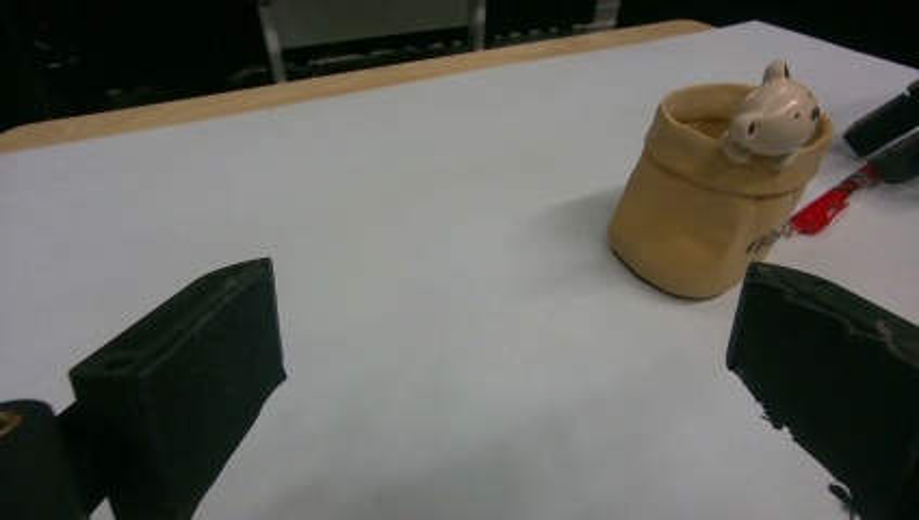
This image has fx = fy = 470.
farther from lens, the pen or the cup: pen
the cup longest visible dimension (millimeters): 105
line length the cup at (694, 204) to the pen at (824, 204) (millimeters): 137
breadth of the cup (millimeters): 71
